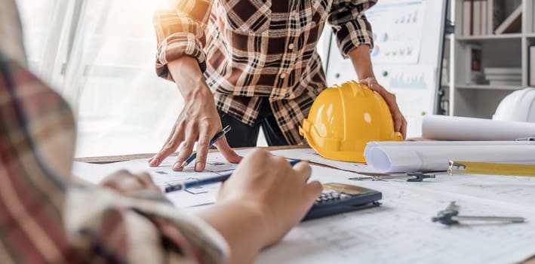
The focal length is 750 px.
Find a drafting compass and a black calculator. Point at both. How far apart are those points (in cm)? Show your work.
Drafting compass: at (456, 218), depth ≈ 103.4 cm
Black calculator: at (342, 200), depth ≈ 107.9 cm
Gap across the image ≈ 15.2 cm
Depth gap = 107.9 - 103.4 = 4.5 cm
Total distance = √(gap across the image² + depth gap²) = √(15.2² + 4.5²) = 15.9 cm
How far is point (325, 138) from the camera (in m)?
1.618
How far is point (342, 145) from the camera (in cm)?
159.5
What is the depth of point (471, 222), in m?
1.038
